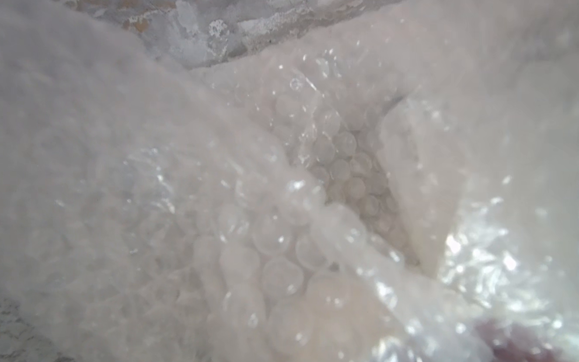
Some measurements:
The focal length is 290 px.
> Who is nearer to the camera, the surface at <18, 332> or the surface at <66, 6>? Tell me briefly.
Closer: the surface at <18, 332>
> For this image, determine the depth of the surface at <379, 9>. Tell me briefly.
Approximately 6.3 inches.
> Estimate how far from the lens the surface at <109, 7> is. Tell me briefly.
Approximately 6.1 inches.
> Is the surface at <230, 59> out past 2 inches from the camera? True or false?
True.
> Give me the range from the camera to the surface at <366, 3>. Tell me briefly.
Close to 6.4 inches.
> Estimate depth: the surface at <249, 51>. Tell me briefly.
6.1 inches, roughly.
